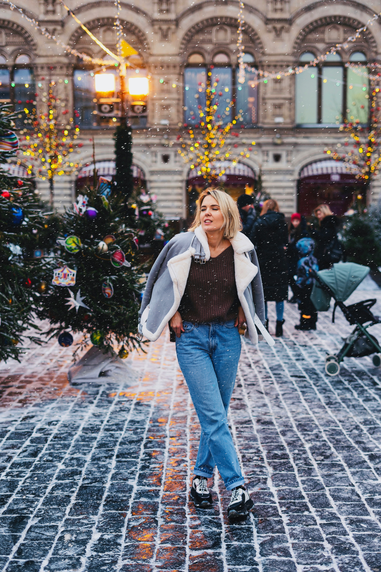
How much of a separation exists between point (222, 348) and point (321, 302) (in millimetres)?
3694

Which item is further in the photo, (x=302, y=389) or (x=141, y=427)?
(x=302, y=389)

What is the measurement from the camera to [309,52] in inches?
1087

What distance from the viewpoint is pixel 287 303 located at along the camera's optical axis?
12000 millimetres

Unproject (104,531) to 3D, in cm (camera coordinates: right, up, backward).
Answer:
(-51, -146, -351)

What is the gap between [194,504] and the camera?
383 centimetres

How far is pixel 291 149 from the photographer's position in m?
27.7

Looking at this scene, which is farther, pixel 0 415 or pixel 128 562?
pixel 0 415

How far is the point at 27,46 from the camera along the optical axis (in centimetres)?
2759

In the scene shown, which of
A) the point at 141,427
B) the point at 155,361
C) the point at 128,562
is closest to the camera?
the point at 128,562

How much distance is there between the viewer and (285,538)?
3.43 meters

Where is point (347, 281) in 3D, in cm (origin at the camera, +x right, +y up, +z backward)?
(178, 6, -670)

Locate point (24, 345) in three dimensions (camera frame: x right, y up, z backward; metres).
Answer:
(-2.38, -0.85, -8.48)

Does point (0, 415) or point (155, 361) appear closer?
point (0, 415)

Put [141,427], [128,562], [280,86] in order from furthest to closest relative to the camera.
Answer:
[280,86], [141,427], [128,562]

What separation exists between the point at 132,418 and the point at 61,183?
24.3 metres

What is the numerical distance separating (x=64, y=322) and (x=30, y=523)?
300 cm

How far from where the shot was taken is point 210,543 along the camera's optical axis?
338cm

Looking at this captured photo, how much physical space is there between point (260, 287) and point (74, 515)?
1850 mm

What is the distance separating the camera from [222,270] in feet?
11.9

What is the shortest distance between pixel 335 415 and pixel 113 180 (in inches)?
221

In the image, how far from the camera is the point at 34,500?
389 cm

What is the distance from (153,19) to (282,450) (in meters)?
25.8
